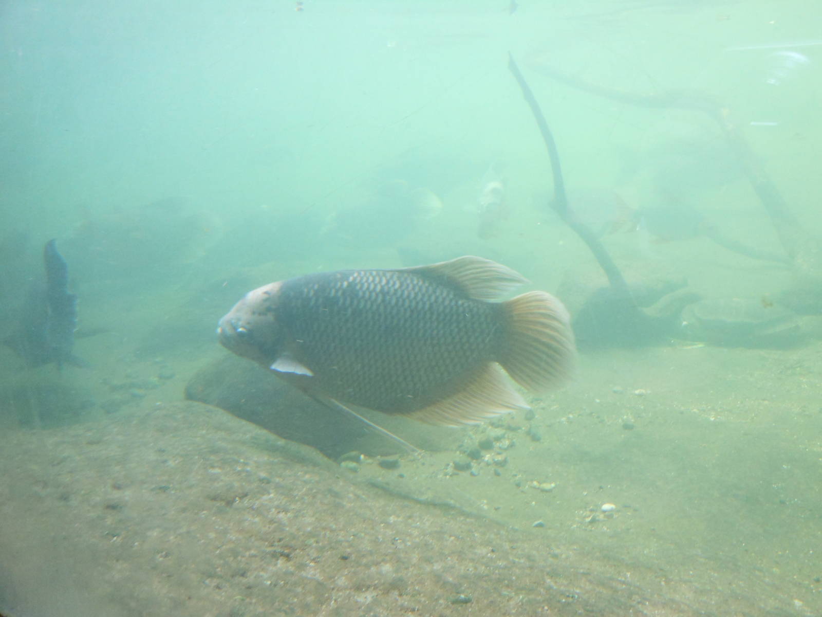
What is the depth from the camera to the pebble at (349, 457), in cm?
139.0
